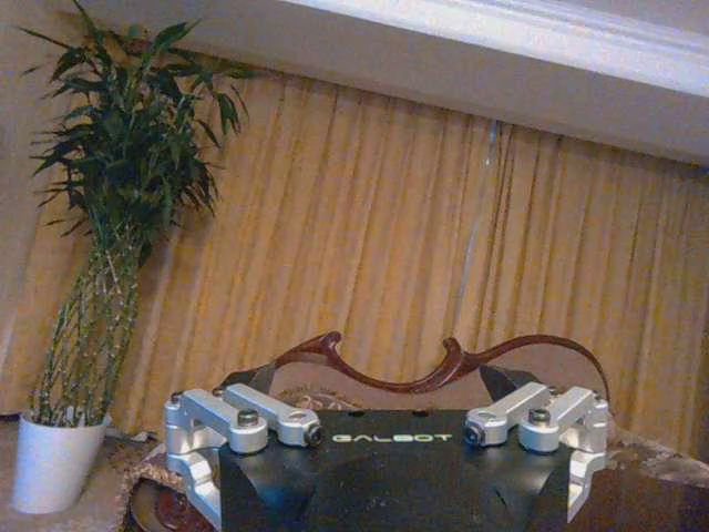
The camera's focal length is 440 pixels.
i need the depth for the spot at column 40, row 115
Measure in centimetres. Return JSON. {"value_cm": 234.6}
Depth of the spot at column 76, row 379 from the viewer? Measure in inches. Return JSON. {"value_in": 74.0}
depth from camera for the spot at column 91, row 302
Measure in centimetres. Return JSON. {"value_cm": 189.9}
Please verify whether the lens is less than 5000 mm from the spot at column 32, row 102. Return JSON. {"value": true}
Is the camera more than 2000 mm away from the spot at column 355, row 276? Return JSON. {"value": true}
